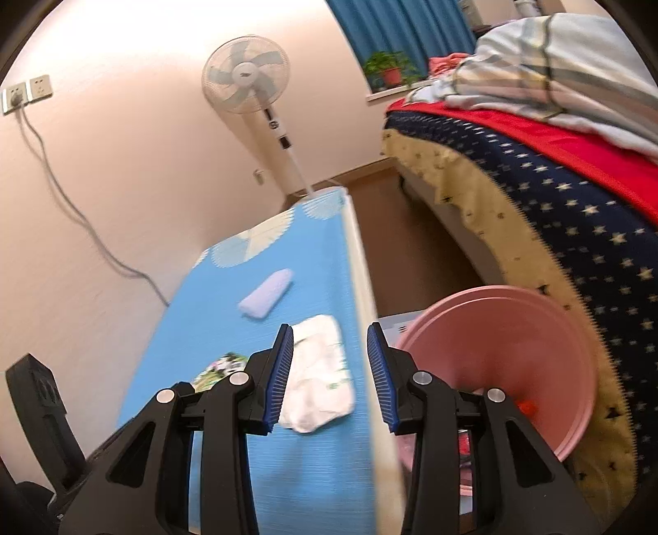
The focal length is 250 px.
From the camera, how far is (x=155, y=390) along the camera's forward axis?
323mm

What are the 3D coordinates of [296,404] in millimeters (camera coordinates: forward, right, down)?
(219, -31, 129)

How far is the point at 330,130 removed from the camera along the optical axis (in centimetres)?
138.8

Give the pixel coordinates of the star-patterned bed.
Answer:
(576, 214)

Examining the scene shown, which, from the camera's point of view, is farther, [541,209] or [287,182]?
[287,182]

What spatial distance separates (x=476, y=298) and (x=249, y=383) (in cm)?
30.6

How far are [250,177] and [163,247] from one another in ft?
2.54

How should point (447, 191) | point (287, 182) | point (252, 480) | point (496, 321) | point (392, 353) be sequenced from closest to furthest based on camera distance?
point (392, 353)
point (252, 480)
point (496, 321)
point (447, 191)
point (287, 182)

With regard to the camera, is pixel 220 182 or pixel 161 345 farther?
pixel 220 182

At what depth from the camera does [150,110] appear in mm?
557

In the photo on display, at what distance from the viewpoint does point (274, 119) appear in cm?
114.9

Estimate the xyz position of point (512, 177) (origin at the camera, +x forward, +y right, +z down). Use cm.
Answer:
(22.9, 22.0, -11.1)

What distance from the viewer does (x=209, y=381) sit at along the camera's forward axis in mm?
280

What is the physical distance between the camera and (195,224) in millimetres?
720

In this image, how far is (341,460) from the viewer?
0.17 m

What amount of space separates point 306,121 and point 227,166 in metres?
0.64

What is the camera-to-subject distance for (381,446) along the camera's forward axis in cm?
16.8

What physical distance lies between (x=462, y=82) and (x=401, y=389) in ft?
2.02
